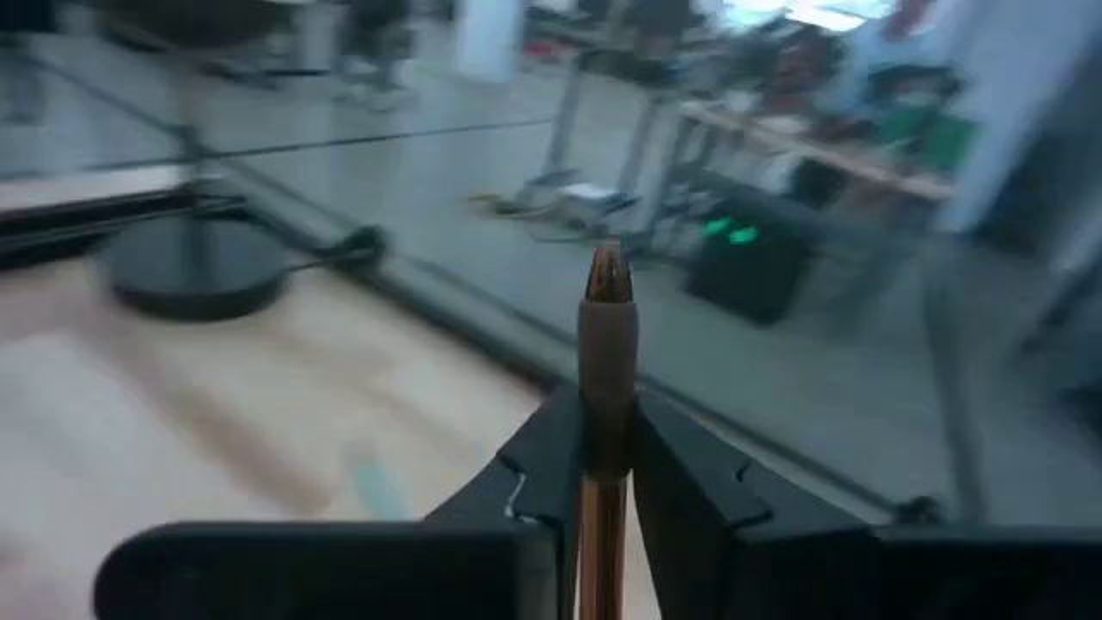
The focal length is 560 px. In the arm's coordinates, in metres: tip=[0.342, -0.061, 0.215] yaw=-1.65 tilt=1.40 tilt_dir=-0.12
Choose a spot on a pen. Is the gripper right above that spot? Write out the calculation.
Pen: at (605, 345)
Where the gripper would land: (607, 407)
Offset right in the image ≈ -0.006 m
Offset up in the image ≈ -0.004 m
Image right, in the arm's axes = (cos(yaw), sin(yaw)) = (cos(-1.65), sin(-1.65)) = (-0.079, -0.997)
Image up, in the arm's axes = (-sin(yaw), cos(yaw)) = (0.997, -0.079)
Move = offset right × image right + offset up × image up = -0.006 × (-0.079, -0.997) + (-0.004) × (0.997, -0.079) = (-0.004, 0.006) m
Goal = tip + move = (0.342, -0.061) + (-0.004, 0.006) = (0.338, -0.055) m
Length of the move = √((-0.004)² + 0.006²) = 0.007 m
Lined up (within 0.02 m)? 0.007 < 0.02, so yes
